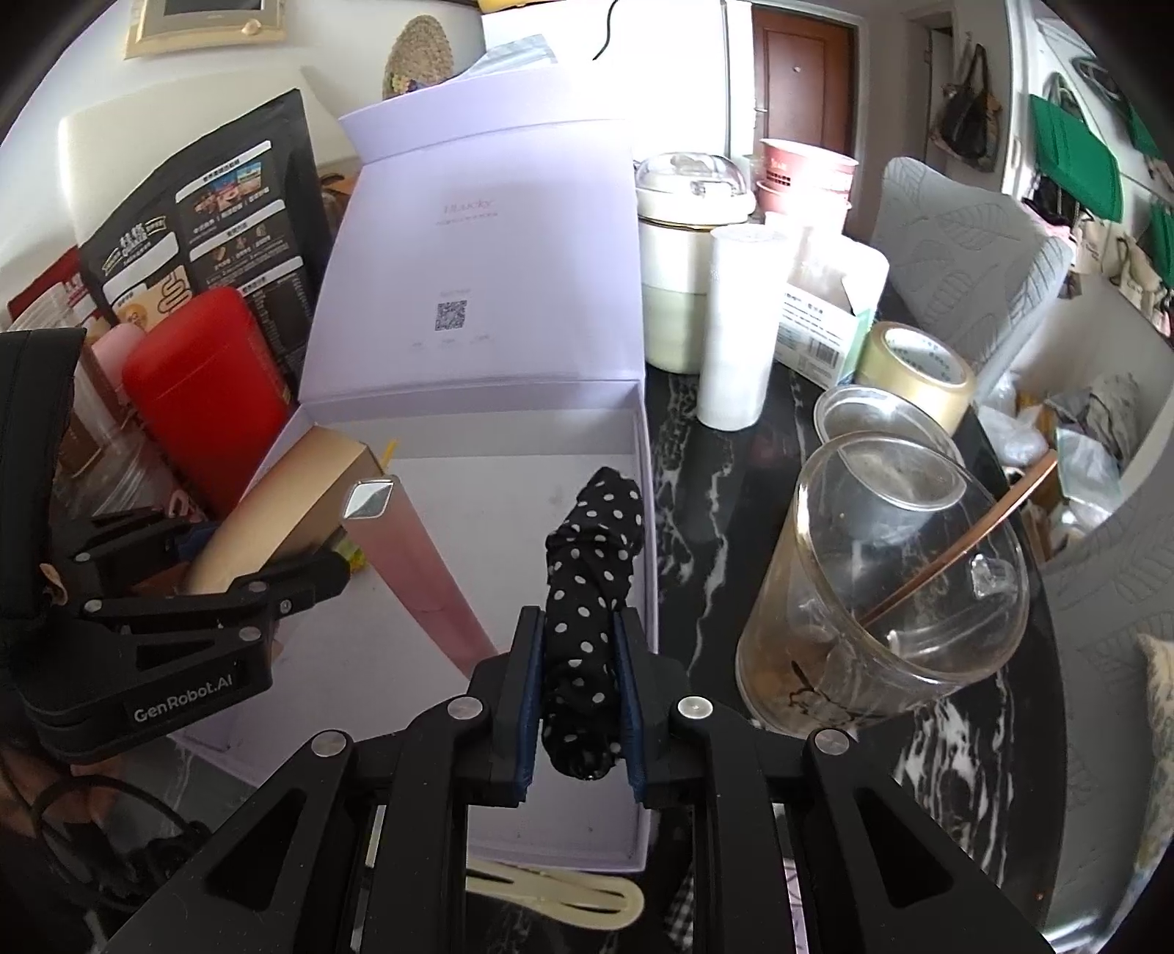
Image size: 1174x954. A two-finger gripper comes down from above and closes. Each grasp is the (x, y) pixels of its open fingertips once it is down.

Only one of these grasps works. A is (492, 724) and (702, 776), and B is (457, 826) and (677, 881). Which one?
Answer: B

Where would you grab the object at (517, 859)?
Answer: [[562, 815], [579, 895]]

